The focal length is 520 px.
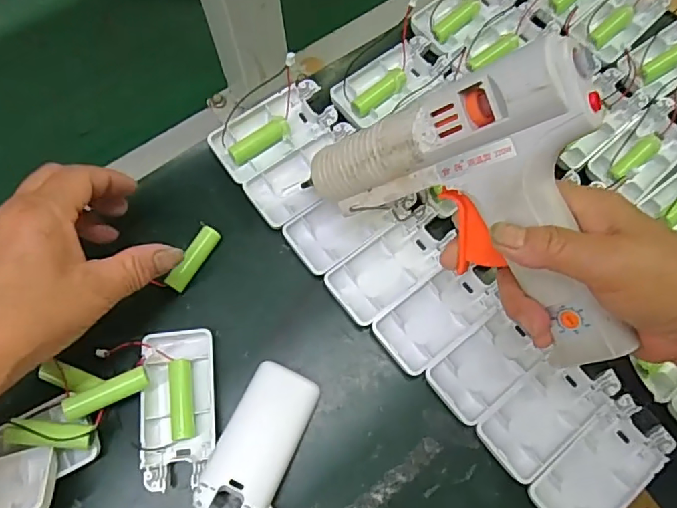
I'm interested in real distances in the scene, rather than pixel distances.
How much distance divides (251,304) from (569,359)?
0.671 ft

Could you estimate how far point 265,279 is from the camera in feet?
1.220

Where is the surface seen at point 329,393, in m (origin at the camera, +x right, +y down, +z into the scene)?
(-0.006, 0.092, 0.347)

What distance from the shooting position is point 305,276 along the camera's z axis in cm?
37.0

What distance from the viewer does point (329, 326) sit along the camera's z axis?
0.360 metres

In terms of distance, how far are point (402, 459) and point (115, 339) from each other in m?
0.204

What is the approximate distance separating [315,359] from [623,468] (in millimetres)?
206

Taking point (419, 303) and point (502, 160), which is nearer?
point (502, 160)

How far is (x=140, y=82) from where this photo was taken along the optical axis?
43.5 cm

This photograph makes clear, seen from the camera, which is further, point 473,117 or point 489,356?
point 489,356

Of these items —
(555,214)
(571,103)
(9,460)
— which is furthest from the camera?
(9,460)

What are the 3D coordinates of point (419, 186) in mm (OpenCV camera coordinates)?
(47, -39, 302)

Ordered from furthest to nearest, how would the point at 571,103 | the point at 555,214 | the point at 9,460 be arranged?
the point at 9,460, the point at 555,214, the point at 571,103

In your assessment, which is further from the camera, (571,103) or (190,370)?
(190,370)

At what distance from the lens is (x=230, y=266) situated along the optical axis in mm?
375

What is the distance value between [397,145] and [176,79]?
0.237m

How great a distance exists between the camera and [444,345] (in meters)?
0.346

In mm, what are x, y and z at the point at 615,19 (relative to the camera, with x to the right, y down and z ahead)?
(224, -189, 422)

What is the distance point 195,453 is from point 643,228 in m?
0.284

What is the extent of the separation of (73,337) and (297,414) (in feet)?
0.450

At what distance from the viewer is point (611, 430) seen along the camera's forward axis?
34.0 cm

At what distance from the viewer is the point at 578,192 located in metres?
0.270

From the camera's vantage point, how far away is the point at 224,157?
0.384m
